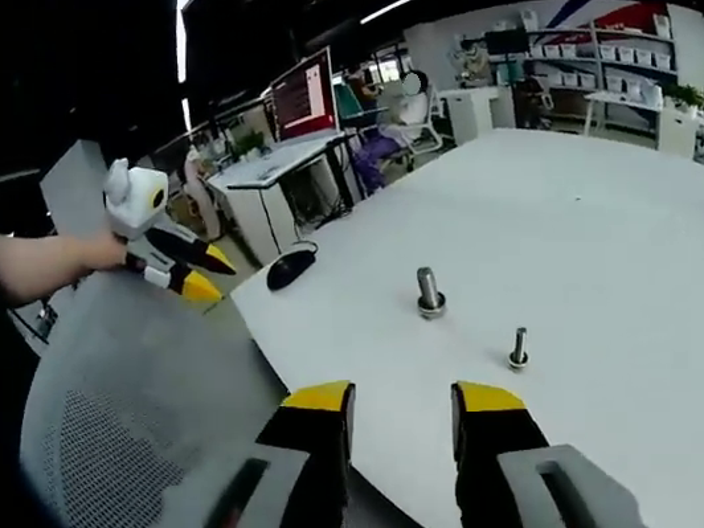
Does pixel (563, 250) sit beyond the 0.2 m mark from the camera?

yes

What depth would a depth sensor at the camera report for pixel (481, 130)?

3.1 m

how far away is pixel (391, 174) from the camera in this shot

2.6 m

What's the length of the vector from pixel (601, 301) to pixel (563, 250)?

0.1 m

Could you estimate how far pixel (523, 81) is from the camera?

2.8 m

